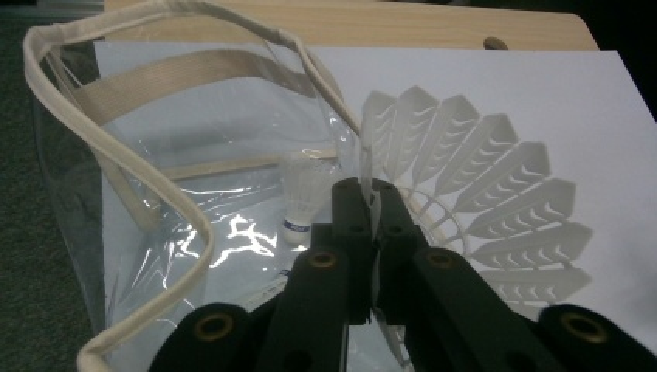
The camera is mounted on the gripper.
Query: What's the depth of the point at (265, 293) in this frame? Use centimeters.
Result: Approximately 29.6cm.
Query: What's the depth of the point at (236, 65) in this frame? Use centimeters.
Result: Approximately 25.4cm.
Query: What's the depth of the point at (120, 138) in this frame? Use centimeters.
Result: Approximately 31.3cm.
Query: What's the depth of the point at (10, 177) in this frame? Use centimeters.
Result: Approximately 89.7cm.
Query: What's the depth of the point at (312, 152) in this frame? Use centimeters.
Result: Approximately 35.9cm.
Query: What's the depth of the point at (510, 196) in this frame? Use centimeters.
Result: Approximately 15.4cm.
